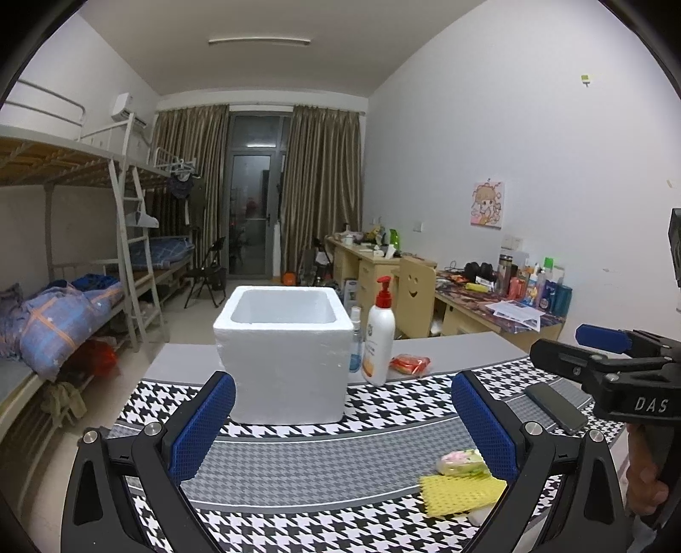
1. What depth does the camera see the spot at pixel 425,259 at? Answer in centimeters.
It's roughly 225.9 cm from the lens.
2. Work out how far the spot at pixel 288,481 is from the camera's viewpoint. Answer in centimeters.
Its depth is about 25.1 cm.
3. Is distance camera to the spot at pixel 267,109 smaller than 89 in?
Nope.
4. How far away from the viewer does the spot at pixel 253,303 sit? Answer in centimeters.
43.6 cm.
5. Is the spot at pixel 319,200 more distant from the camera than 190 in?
Nope.
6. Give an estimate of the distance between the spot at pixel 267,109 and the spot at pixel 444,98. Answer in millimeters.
They're about 2695 mm apart.
